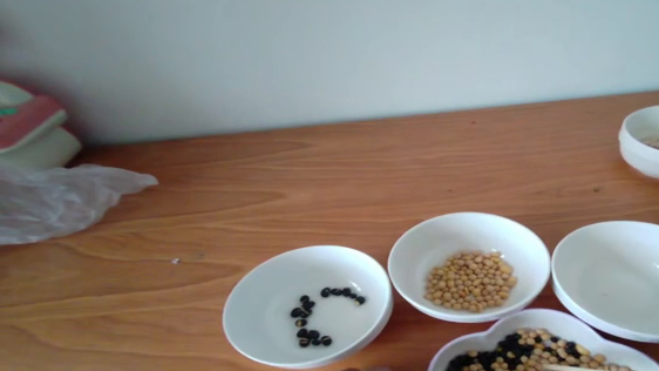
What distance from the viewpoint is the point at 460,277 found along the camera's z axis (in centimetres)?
27.3

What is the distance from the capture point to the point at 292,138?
57.1 cm

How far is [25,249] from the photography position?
1.610ft

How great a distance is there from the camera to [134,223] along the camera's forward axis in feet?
1.576

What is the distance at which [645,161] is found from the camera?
31.3 cm

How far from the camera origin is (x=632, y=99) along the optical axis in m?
0.464

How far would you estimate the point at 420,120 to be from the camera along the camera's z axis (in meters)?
0.537

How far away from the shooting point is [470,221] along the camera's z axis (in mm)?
274

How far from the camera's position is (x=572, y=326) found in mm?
193
